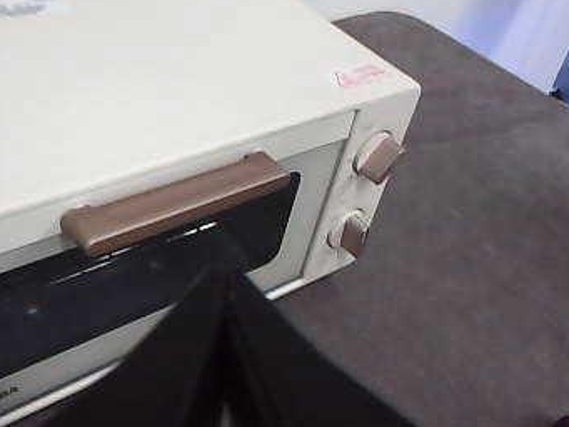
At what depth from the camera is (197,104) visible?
0.45 m

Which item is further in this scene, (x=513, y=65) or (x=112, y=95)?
(x=513, y=65)

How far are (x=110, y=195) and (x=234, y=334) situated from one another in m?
0.30

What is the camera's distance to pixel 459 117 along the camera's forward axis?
0.92 metres

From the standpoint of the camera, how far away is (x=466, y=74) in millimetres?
1014

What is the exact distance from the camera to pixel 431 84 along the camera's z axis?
974mm

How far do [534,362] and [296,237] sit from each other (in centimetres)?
22.9

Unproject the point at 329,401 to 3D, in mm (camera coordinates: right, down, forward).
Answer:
(5, 21, 89)

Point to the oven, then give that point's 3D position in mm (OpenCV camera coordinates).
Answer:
[102,180], at (-93, -16, 383)

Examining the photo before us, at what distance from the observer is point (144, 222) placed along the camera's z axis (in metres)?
0.39

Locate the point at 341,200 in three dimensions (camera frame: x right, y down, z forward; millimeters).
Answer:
(41, -9, 563)

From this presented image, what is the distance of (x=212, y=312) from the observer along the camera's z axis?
0.11 meters

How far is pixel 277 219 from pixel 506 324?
0.25 m

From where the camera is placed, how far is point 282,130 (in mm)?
457

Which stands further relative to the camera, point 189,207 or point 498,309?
point 498,309

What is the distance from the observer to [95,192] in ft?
1.26

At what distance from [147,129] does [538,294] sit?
43.2 cm

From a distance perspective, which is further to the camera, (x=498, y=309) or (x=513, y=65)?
(x=513, y=65)
